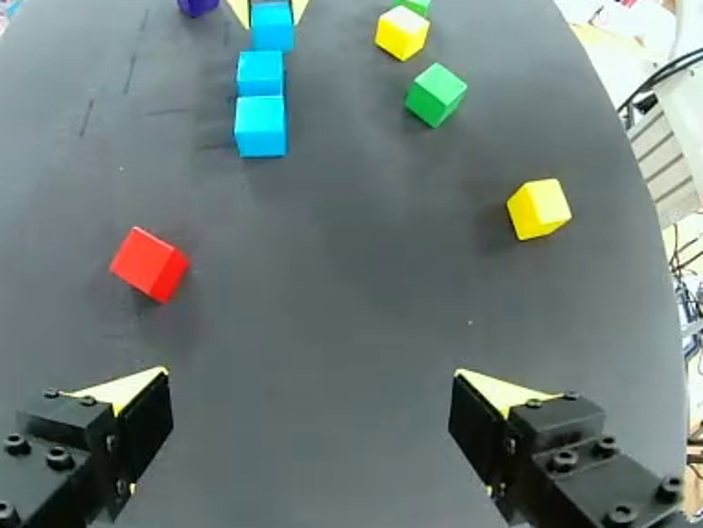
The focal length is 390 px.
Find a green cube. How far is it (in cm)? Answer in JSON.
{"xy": [436, 91], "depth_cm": 24.6}
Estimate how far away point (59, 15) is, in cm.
32.5
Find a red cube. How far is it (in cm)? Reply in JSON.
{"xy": [150, 263], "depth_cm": 20.2}
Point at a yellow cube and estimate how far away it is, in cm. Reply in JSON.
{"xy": [539, 211], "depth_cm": 21.5}
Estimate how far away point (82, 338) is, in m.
0.213
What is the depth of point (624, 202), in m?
0.254
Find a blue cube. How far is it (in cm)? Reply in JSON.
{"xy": [261, 122], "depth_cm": 23.3}
